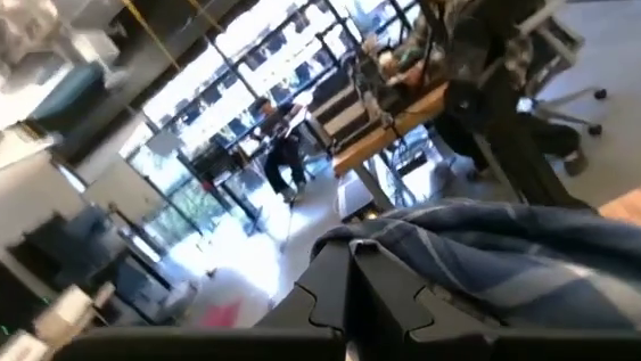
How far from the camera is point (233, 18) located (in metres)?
3.84

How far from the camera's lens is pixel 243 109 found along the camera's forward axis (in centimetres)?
405.9

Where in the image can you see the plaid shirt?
(383, 240)

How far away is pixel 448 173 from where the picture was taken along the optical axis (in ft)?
7.87

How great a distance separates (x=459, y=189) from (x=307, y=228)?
63.56 inches

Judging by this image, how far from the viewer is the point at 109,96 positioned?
13.687 feet

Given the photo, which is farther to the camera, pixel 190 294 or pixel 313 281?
pixel 190 294

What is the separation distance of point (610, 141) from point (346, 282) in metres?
2.36

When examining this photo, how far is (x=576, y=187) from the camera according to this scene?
1.82 meters

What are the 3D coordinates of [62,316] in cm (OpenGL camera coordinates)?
(-199.5, -104.5, -275.0)

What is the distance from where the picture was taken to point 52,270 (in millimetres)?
3381

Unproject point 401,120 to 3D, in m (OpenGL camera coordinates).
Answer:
(0.365, 0.273, -1.689)

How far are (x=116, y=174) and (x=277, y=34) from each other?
2.41 m

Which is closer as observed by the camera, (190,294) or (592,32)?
(592,32)

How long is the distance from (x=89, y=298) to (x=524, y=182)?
3.44m

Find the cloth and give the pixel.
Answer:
[514,259]

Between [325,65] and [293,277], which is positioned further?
[325,65]

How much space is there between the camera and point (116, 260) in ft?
11.88

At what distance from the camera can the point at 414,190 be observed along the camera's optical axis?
2.50 m
